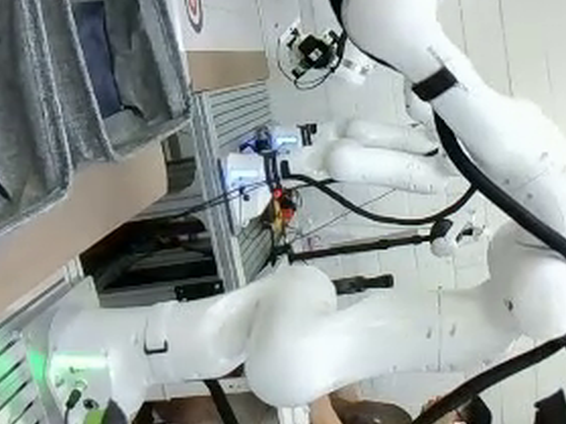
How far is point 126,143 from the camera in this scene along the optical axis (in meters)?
0.904

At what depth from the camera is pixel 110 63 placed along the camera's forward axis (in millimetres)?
960

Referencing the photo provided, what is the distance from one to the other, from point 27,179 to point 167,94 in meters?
0.359

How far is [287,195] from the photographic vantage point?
255.2 centimetres

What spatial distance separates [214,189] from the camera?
2042 mm

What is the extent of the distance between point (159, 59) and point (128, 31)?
58 millimetres

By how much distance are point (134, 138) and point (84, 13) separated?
0.175 metres

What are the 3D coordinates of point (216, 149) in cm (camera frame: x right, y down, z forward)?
(-19.0, -17.9, 208.4)

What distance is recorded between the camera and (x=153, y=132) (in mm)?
947

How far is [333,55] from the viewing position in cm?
190.4

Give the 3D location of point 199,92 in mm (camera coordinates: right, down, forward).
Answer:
(-231, -333, 2021)

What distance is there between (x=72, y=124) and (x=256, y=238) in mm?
1634

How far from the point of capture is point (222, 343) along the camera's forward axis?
941 mm

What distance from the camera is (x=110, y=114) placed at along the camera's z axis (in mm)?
941

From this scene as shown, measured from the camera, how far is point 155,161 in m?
1.123

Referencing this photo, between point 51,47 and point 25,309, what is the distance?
39.2 centimetres

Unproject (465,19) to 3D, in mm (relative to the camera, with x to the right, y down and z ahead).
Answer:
(906, -962, 3508)

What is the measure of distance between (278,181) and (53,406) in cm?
140.4
